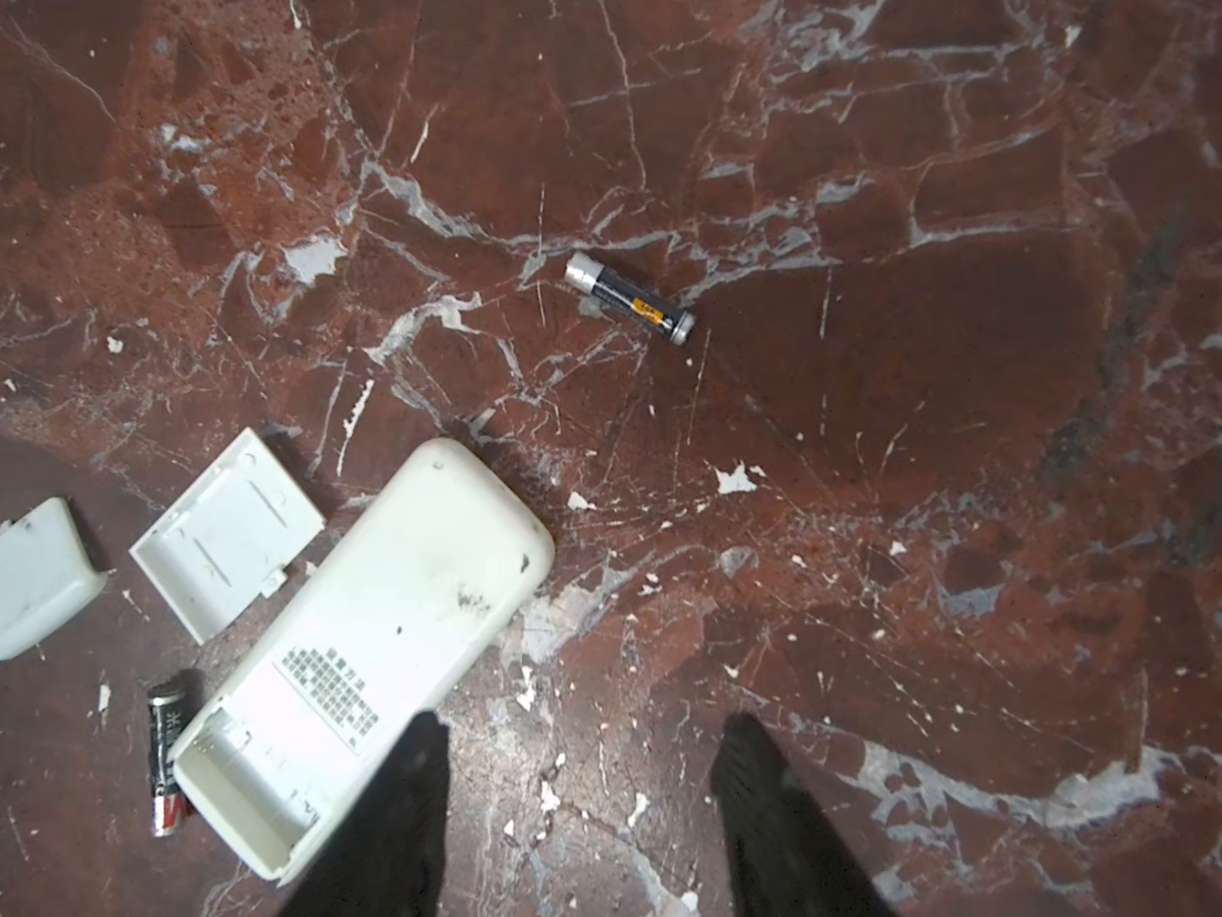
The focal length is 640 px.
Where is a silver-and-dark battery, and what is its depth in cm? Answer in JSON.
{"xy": [630, 298], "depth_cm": 19.9}
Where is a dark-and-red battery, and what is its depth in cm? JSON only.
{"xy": [163, 734], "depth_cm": 21.1}
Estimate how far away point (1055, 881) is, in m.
0.19
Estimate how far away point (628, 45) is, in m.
0.21
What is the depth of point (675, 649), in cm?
20.1
